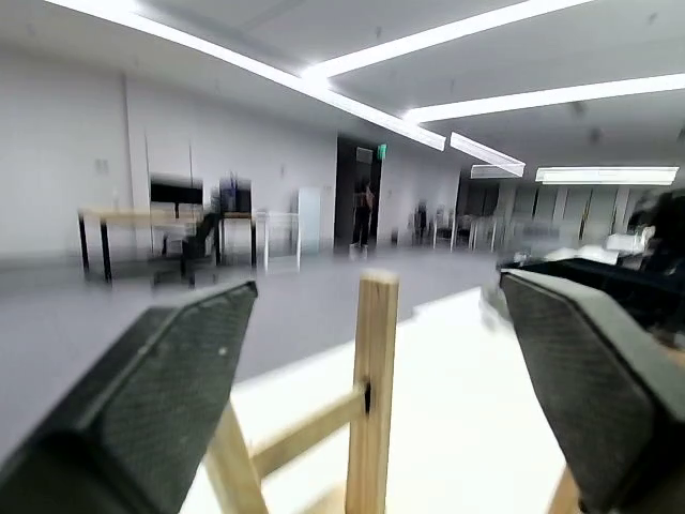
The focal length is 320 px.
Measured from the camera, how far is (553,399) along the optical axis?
0.237 ft

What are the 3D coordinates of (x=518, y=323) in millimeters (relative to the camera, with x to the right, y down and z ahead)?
(44, 14, 88)

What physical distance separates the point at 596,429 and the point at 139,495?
0.260 ft

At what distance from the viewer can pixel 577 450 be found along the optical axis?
64 mm

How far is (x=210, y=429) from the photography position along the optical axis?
71 millimetres

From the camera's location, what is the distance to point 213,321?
73mm

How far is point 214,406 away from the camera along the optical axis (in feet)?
0.236

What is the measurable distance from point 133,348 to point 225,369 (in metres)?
0.025

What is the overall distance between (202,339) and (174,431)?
17 millimetres

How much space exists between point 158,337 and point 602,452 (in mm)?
81

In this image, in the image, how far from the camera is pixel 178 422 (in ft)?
0.198

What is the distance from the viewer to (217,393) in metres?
0.074

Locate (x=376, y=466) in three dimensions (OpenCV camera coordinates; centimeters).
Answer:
(1.6, 13.9, 23.4)

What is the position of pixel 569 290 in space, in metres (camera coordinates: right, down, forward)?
(0.048, 0.004, 0.072)

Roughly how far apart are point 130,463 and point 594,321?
8.4cm

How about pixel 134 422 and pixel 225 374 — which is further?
pixel 225 374

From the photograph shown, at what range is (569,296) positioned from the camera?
0.228 ft

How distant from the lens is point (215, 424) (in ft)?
0.240

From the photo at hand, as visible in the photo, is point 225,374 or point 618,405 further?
point 225,374

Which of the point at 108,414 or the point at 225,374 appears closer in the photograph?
the point at 108,414
